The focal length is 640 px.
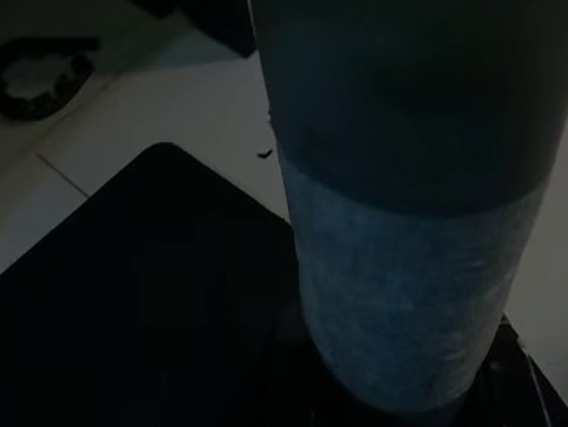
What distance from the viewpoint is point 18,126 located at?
113.1cm

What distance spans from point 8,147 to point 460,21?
1136 millimetres

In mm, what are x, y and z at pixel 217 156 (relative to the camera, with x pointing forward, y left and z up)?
(1020, 105, 88)

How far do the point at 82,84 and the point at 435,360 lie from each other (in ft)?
3.866

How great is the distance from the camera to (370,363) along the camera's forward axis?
6.5cm

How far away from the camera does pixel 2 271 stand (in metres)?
0.982

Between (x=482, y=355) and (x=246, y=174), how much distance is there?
3.055ft

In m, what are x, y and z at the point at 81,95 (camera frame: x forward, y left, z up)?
(1.147, 0.350, 0.203)

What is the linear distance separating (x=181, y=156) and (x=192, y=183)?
0.188 feet

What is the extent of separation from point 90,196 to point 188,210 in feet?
0.544

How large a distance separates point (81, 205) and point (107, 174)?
0.066 meters

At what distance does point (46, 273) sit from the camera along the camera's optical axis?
0.966 meters

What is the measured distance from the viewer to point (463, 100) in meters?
0.093

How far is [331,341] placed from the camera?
6.6 cm

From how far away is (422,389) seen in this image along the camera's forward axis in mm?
67

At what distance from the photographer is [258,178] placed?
98.3cm

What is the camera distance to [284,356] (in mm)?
72

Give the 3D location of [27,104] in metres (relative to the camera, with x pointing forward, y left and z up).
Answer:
(1.133, 0.434, 0.183)
